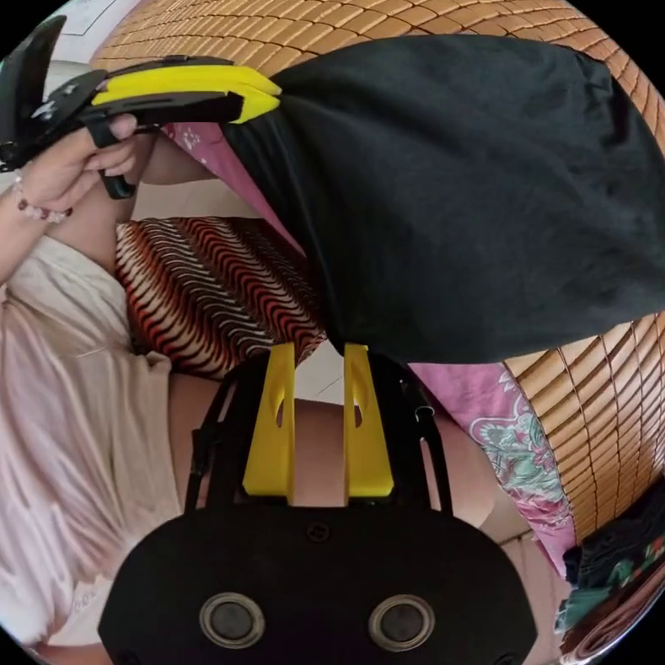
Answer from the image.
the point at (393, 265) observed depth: 14 cm
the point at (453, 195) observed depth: 11 cm
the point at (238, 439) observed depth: 7 cm
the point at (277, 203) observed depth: 16 cm
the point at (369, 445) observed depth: 7 cm
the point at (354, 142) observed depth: 12 cm
